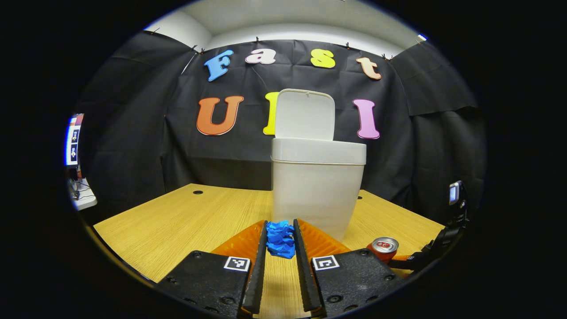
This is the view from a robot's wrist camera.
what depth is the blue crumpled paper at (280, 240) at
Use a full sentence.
The distance between the camera and the blue crumpled paper at (280, 240) comes out to 0.119 m.
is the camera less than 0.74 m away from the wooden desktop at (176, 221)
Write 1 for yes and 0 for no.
1
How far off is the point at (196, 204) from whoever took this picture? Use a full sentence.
The depth of the point at (196, 204) is 0.464 m.
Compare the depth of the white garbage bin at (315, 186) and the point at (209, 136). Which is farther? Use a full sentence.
Seen from the camera, of the white garbage bin at (315, 186) and the point at (209, 136) the further one is the point at (209, 136).
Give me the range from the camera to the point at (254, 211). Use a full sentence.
From the lens, the point at (254, 211) is about 0.492 m away.
